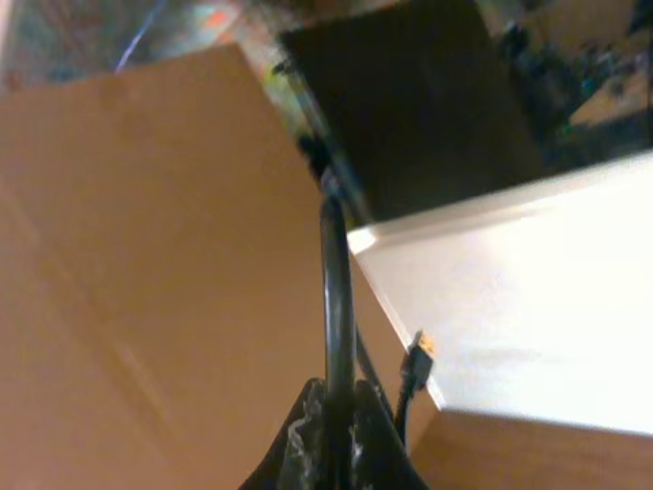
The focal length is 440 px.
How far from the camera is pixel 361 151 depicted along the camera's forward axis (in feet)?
2.723

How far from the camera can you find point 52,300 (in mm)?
490

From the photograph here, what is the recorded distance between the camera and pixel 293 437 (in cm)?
6.7

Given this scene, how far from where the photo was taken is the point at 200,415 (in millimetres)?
559

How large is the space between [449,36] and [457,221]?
1.386 feet

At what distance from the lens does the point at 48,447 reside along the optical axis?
0.460m

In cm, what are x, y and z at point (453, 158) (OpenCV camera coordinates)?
(25.3, -17.1, 86.5)

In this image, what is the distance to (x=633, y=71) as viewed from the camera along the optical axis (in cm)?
138.6

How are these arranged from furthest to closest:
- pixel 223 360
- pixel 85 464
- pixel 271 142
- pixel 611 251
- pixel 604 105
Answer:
pixel 604 105 > pixel 271 142 > pixel 223 360 > pixel 611 251 > pixel 85 464

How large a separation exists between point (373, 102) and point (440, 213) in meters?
0.274

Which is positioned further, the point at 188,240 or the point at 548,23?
the point at 548,23

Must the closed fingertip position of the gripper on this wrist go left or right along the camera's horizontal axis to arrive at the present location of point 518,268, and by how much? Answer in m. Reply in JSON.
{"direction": "right", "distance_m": 0.270}

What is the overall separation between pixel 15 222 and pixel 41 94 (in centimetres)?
15.5

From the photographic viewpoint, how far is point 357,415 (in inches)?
2.96

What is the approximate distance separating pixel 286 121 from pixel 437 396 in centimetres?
58.7

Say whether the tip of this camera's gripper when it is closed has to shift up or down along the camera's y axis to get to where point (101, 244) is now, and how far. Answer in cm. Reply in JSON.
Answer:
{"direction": "up", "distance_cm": 3.5}

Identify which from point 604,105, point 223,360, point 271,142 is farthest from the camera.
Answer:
point 604,105

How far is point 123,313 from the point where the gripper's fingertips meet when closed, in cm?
49.9

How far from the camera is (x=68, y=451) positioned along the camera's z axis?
47.0 cm

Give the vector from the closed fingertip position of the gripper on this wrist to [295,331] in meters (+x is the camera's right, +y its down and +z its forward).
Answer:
(-0.049, 0.096, 0.574)

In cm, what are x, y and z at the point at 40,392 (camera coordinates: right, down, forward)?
(-29.4, 15.2, 46.5)

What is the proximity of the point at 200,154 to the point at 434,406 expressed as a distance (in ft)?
2.072

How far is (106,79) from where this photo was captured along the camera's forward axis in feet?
1.865

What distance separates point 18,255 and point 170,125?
0.243m

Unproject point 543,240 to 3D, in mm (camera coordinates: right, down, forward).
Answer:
(287, -6, 569)

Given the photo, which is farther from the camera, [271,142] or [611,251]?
[271,142]

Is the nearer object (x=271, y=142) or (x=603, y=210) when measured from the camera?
(x=603, y=210)
